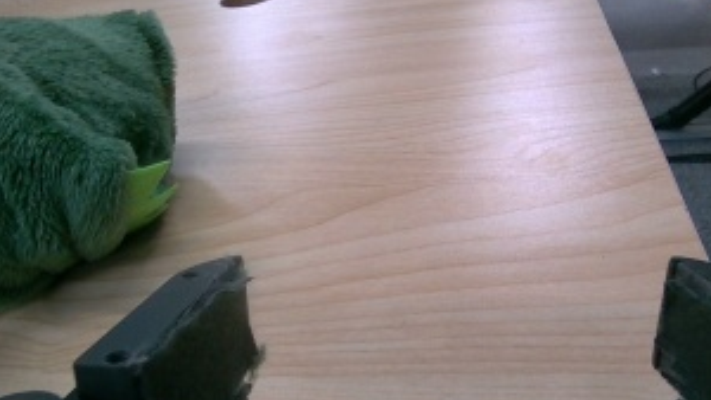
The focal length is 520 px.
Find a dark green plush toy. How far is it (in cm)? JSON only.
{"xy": [43, 93], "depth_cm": 16.6}
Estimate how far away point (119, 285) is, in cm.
18.3
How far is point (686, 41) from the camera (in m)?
1.471
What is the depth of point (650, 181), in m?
0.183
